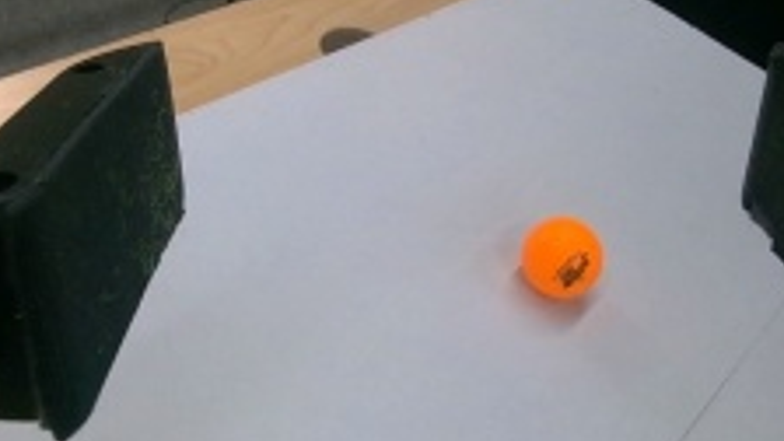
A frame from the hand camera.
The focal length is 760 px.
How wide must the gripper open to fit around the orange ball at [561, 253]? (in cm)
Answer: ~3.8 cm
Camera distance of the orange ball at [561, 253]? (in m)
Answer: ~0.363 m
